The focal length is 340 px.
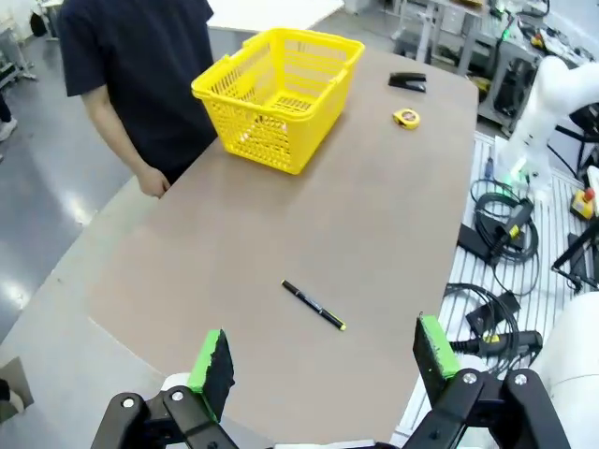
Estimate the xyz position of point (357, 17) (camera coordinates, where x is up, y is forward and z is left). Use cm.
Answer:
(248.2, 343.1, -70.7)

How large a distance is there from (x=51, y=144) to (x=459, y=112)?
2868 millimetres

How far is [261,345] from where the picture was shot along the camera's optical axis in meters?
0.521

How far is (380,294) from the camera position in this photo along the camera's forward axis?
57.3 centimetres

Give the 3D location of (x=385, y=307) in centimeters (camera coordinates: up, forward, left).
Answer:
(-13.7, 55.9, -14.9)

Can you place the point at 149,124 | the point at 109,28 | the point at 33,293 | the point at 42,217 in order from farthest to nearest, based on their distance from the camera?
1. the point at 42,217
2. the point at 33,293
3. the point at 149,124
4. the point at 109,28

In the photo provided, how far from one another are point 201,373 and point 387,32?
3920 millimetres

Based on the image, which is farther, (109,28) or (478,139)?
(478,139)

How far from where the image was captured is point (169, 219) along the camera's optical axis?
658 millimetres

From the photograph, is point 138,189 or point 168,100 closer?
point 168,100

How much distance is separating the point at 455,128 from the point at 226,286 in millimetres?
725

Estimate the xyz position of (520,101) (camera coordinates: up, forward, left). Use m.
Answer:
(0.973, 2.094, -1.720)

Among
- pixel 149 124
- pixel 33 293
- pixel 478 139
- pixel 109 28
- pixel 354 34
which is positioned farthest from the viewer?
pixel 354 34

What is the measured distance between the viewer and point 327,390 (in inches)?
18.88

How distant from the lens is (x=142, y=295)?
0.565m

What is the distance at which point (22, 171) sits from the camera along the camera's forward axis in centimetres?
206.1

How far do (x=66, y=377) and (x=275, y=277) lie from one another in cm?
138.8

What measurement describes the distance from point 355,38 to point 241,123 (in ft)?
9.915

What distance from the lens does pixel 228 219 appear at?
660mm

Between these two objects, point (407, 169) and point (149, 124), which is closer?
point (407, 169)

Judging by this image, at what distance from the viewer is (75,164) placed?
6.840 feet

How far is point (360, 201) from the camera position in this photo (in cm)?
68.9

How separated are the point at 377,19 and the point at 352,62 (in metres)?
3.583
